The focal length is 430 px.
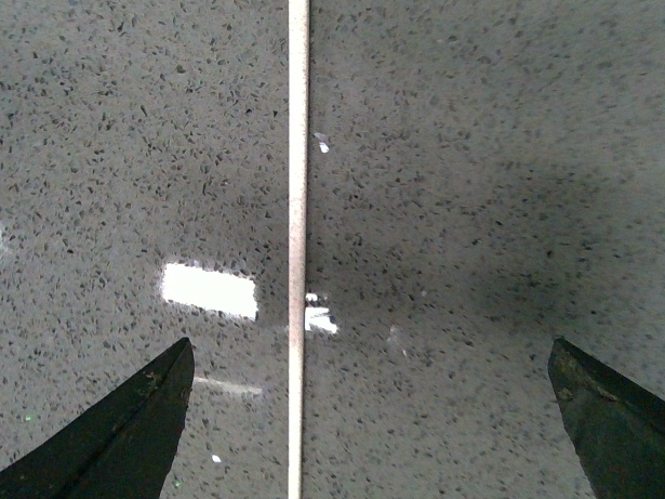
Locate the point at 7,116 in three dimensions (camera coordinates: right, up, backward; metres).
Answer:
(-0.130, 0.053, -0.169)

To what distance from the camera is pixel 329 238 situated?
169mm

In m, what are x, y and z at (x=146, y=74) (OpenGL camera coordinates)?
(-0.072, 0.067, -0.164)

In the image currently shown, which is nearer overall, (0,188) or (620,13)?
(620,13)

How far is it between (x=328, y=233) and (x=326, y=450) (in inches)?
3.61

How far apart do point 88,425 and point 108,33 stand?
15.3cm

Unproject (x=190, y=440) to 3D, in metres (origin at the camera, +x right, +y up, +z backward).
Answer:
(-0.061, -0.082, -0.183)

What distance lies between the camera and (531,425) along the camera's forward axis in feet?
0.569

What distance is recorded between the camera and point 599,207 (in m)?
0.161

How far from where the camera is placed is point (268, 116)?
6.45 inches

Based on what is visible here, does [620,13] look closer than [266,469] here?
Yes

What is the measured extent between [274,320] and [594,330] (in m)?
0.126

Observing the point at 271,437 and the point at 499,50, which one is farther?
the point at 271,437

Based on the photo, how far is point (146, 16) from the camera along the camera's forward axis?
0.161 m

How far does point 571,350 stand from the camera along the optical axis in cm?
9.4

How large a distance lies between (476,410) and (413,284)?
5.9 cm

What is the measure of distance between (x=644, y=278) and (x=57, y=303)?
235 mm

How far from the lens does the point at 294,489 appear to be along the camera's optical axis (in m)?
0.182

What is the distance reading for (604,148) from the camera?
0.520 ft

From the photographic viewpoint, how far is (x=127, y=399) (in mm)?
75

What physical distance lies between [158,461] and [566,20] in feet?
0.604
